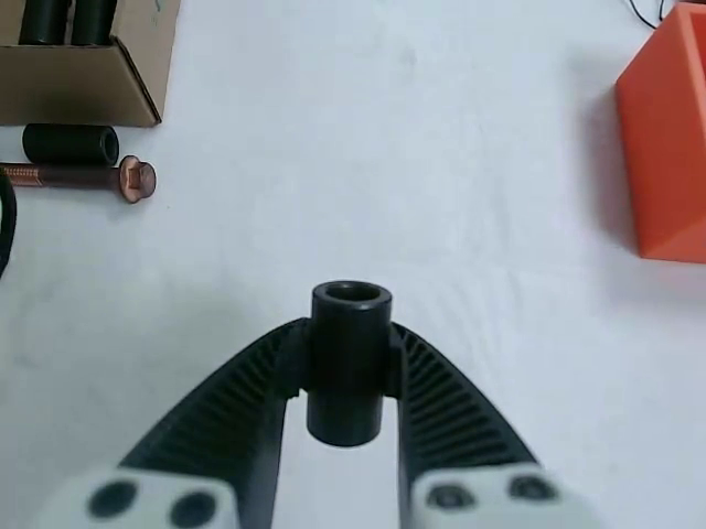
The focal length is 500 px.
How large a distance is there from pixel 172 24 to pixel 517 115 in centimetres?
18.2

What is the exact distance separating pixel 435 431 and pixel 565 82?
23.2 cm

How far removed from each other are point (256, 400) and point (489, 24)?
25.2 centimetres

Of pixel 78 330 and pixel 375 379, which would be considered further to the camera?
pixel 78 330

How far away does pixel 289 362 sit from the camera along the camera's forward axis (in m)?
0.120

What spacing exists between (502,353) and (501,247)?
0.160ft

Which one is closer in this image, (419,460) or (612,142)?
(419,460)

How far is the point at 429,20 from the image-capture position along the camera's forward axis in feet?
0.898

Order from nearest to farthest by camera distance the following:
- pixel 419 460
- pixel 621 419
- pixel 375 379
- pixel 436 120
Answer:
1. pixel 419 460
2. pixel 375 379
3. pixel 621 419
4. pixel 436 120

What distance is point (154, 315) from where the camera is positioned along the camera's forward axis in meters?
0.207

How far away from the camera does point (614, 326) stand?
8.51 inches

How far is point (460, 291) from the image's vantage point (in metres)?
0.218

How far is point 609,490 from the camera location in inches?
7.53

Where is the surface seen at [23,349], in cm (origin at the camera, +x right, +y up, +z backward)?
(-13.5, -3.4, -19.9)

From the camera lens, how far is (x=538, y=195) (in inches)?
9.37

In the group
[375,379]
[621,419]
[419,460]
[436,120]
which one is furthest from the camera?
[436,120]

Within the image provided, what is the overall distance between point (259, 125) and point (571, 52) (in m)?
0.172

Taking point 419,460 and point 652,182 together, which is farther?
point 652,182

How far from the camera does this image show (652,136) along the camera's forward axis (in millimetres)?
229

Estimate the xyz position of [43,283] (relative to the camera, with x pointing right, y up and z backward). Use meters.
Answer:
(-0.134, -0.008, -0.209)

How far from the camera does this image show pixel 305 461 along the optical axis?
190 mm

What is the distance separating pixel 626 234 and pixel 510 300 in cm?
6.7

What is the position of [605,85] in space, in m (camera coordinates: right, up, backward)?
(0.128, 0.095, -0.264)
